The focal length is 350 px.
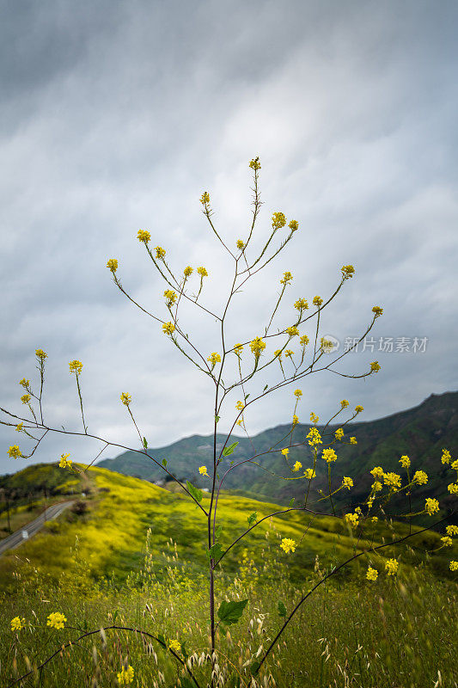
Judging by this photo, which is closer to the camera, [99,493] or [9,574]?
[9,574]

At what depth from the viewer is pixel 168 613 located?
7.75m

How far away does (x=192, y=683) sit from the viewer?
3.04 m

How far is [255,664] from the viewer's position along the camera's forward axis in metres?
3.36

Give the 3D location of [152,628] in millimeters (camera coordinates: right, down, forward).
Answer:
(-1402, 5207, 6453)

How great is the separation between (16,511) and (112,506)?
5.64 meters

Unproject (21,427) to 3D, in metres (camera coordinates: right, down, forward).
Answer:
(-2.25, 0.91, 3.81)

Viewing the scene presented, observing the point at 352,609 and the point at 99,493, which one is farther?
the point at 99,493

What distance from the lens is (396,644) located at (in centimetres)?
470

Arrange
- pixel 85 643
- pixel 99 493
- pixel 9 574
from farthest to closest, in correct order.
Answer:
pixel 99 493, pixel 9 574, pixel 85 643

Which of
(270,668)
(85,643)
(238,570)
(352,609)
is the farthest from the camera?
(238,570)

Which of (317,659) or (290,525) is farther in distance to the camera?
(290,525)

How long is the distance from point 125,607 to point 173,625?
2.66 meters

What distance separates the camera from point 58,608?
831cm

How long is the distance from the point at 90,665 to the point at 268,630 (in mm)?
3044

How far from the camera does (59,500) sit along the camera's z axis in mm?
21359

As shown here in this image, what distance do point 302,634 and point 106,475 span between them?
2275 centimetres

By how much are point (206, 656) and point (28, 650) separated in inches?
147

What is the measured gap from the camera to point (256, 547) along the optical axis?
16.9 meters

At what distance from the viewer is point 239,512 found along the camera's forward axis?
23750 millimetres

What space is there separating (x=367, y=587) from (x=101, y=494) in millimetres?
15506

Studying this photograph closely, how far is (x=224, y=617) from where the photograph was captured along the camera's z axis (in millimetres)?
3273

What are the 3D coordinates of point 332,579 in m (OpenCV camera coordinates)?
(4.01, 9.13, 13.67)
